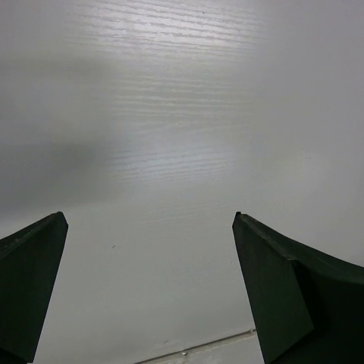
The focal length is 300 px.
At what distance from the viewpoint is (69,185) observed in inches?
8.54

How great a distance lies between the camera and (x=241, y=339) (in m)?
0.413

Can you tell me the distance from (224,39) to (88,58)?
0.313 feet

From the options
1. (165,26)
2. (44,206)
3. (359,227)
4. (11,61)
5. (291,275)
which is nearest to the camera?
(291,275)

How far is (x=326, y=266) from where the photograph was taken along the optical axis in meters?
0.082

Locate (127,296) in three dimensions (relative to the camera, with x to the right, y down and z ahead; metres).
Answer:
(-0.055, 0.115, 0.296)

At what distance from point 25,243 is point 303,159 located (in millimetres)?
266

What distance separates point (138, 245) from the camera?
270 millimetres

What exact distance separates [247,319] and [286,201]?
0.605 feet

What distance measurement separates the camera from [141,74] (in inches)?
7.86

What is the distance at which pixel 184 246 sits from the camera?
0.958 feet

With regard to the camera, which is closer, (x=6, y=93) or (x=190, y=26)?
(x=6, y=93)

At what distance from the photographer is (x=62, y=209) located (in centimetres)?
22.4

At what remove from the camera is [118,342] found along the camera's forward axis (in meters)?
0.325

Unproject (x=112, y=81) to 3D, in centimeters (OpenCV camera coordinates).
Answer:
(-4.6, -6.7, 19.4)

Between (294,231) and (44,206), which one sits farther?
(294,231)

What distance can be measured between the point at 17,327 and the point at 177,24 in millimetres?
189
